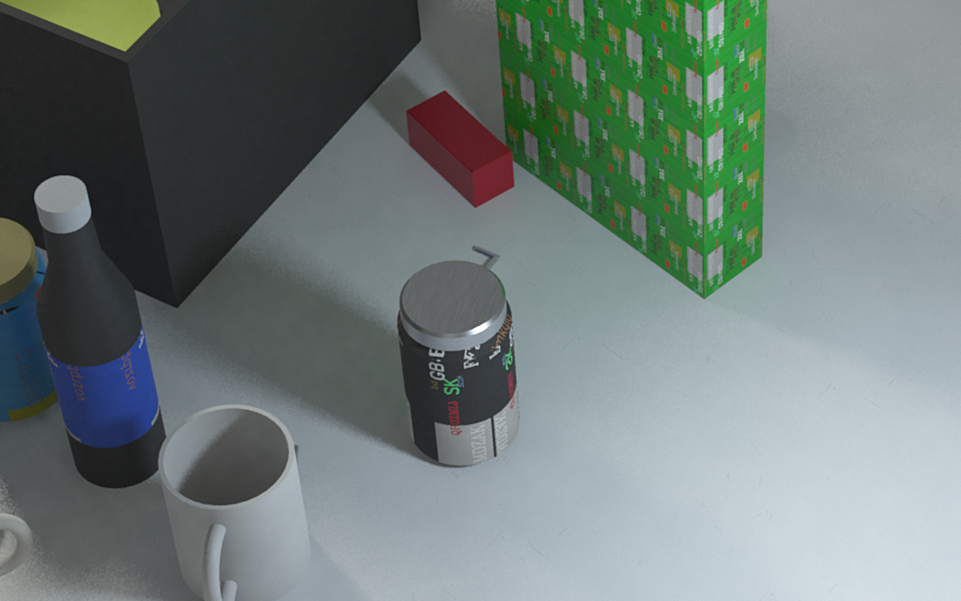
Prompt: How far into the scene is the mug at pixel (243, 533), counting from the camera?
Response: roughly 1.66 m

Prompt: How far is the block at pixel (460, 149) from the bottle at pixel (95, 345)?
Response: roughly 0.34 m

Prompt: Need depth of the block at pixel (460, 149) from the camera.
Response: roughly 1.93 m

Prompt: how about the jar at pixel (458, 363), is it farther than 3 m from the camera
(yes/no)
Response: no

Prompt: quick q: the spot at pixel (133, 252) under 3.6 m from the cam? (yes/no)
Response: yes

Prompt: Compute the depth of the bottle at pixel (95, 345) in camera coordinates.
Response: roughly 1.69 m

